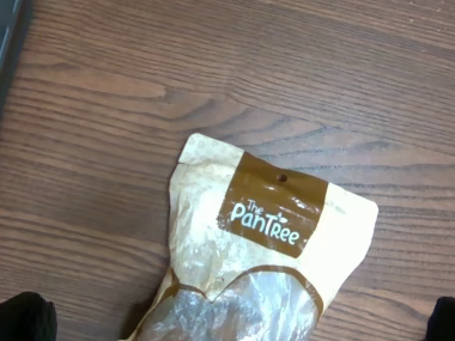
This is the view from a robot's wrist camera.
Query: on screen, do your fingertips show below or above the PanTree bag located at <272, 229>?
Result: The fingertips appear below the PanTree bag located at <272, 229> in the image.
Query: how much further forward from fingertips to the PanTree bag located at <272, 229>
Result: Still 16.1 cm.
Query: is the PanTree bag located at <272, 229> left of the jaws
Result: no
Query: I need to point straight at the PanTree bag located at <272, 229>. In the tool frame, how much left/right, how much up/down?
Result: It's 2.7 cm right and 8.2 cm down.
